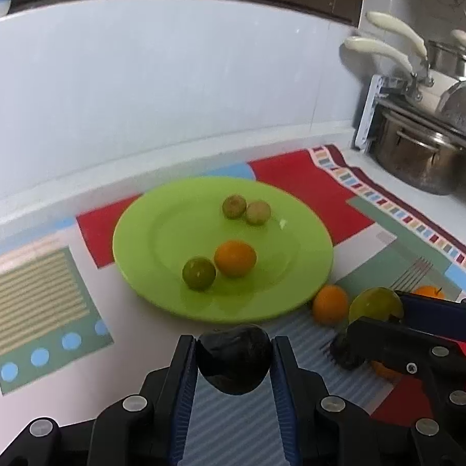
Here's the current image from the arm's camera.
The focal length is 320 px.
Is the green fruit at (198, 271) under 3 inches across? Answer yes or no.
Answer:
yes
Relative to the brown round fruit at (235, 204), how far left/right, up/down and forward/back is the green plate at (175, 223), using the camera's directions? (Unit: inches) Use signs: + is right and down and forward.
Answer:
(-2.6, 0.8, -0.2)
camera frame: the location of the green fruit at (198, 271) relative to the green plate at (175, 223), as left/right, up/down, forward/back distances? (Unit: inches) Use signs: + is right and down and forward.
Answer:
(1.3, 2.0, -3.0)
